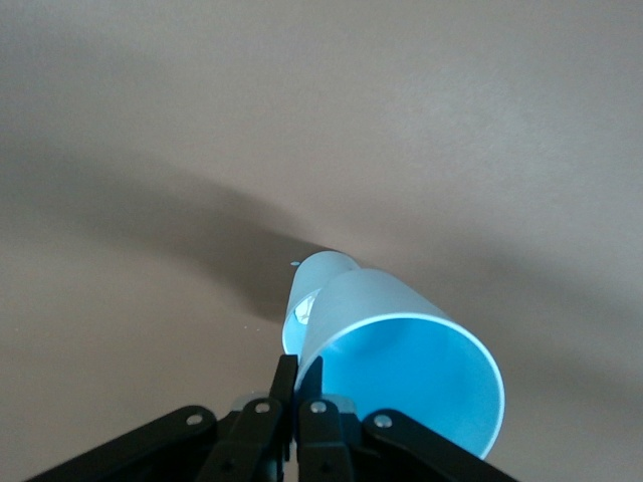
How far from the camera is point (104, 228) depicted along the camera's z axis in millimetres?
296

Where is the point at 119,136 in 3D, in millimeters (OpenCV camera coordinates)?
(-145, -77, 273)

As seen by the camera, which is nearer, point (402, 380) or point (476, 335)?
point (402, 380)

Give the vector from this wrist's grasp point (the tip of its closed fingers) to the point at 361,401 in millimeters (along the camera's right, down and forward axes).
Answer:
(29, 18, 35)

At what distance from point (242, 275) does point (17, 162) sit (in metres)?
0.178

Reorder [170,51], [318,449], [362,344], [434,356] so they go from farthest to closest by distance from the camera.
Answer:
[170,51]
[362,344]
[434,356]
[318,449]

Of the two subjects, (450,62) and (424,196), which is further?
(424,196)

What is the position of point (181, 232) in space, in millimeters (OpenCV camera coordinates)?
(-111, -10, 302)

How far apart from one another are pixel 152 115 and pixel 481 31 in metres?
0.238

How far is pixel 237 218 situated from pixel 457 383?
201 mm

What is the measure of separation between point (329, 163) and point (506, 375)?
10.87 inches

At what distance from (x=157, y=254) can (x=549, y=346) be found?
0.369 metres

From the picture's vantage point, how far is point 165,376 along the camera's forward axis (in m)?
0.348

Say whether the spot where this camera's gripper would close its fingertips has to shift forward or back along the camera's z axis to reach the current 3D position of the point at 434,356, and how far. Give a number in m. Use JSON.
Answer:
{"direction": "forward", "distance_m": 0.026}

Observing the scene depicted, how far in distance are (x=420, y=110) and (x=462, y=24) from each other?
62 mm

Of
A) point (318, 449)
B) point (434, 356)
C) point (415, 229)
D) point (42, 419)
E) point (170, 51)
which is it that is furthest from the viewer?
point (42, 419)

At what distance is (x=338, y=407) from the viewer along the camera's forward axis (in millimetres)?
123

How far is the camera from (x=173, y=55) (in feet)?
0.848

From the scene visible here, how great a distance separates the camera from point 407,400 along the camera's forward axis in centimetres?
19.0

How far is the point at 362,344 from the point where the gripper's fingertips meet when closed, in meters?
0.074

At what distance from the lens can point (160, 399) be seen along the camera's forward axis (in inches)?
14.03

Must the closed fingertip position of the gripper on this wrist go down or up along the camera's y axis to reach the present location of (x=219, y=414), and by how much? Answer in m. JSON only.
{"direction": "down", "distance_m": 0.099}

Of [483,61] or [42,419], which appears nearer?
[483,61]

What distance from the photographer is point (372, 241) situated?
12.59 inches

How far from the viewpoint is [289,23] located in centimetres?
25.8

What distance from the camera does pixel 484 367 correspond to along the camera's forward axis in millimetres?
148

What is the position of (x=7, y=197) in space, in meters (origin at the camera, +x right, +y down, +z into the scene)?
(-0.231, -0.035, 0.281)
